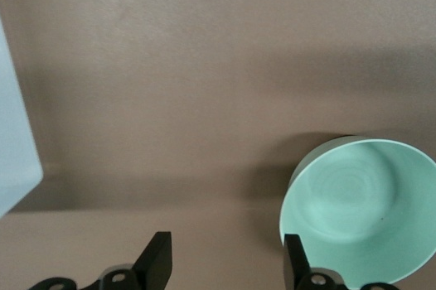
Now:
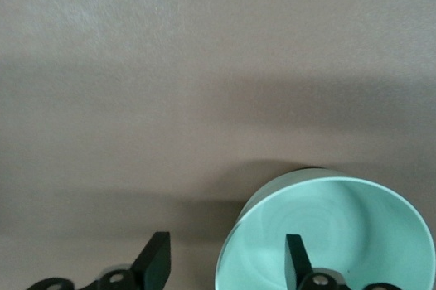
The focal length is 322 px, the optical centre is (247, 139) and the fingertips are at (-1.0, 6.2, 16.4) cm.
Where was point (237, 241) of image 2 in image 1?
[290, 201]
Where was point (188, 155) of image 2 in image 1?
[246, 133]
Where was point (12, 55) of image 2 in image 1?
[107, 70]
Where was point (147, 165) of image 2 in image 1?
[214, 145]
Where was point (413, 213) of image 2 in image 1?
[432, 165]
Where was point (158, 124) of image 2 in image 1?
[221, 111]
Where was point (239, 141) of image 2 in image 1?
[287, 118]
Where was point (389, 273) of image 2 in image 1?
[415, 217]
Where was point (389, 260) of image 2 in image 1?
[415, 206]
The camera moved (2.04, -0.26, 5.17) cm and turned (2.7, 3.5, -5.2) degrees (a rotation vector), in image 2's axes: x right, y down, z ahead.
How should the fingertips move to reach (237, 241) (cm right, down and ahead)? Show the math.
Match in image 1: (290, 201)
Lens distortion: small
With the camera's turn undone = (290, 201) rotated by (-2.7, -3.5, 5.2) degrees = (264, 219)
Disparity in x = 264 - 237 = 27 px
Pixels from centre = 264 - 247 = 17 px
Depth = (focal length * move right - pixels from centre * move ahead) / disparity = (322 * 2.04 - 17 * 5.17) / 27 = (656.88 - 87.89) / 27 = 568.99 / 27 = 21.1 cm
Right of the camera = (x - centre x) * depth / focal length = (237 - 247) * 21.1 / 322 = -0.7 cm
Down from the camera = (y - centre y) * depth / focal length = (241 - 139) * 21.1 / 322 = 6.7 cm
Offset = (right, down, depth) - fingertips = (-0.7, 6.7, 21.1) - (-1.0, 6.2, 16.4) = (0.3, 0.5, 4.7) cm
Would closing now pinch that exact spot? no
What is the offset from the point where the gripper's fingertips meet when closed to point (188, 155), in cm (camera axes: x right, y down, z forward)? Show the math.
Match in image 1: (246, 133)
Lens distortion: small
With the camera's turn undone = (246, 133) rotated by (-2.7, -3.5, 5.2) degrees = (226, 147)
Disparity in x = 226 - 188 = 38 px
Pixels from centre = 226 - 247 = -21 px
Depth = (focal length * move right - pixels from centre * move ahead) / disparity = (322 * 2.04 - (-21) * 5.17) / 38 = (656.88 - (-108.57)) / 38 = 765.45 / 38 = 20.1 cm
Right of the camera = (x - centre x) * depth / focal length = (188 - 247) * 20.1 / 322 = -3.7 cm
Down from the camera = (y - centre y) * depth / focal length = (155 - 139) * 20.1 / 322 = 1.0 cm
Offset = (right, down, depth) - fingertips = (-3.7, 1.0, 20.1) - (-1.0, 6.2, 16.4) = (-2.7, -5.2, 3.7) cm
Would closing now pinch that exact spot? no
